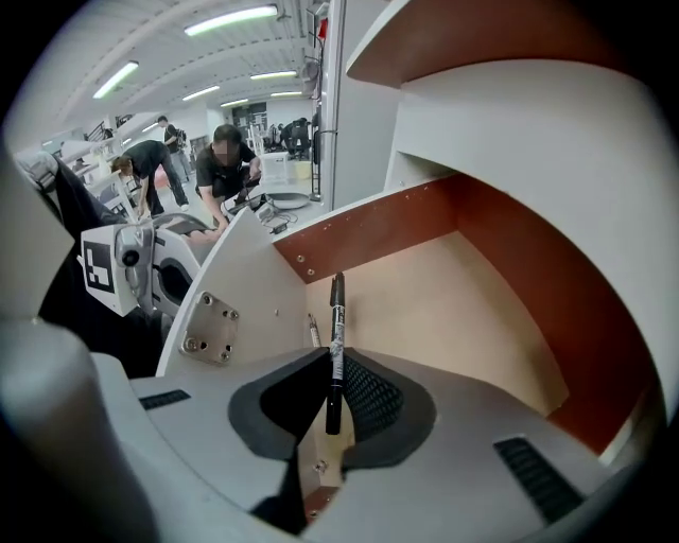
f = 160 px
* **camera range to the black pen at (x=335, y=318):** 10.8 cm
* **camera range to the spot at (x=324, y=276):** 25.1 cm
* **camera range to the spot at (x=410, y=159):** 15.7 cm
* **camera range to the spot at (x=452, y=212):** 19.3 cm
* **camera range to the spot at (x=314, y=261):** 22.9 cm
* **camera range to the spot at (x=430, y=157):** 11.3 cm
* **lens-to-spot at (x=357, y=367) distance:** 6.9 cm
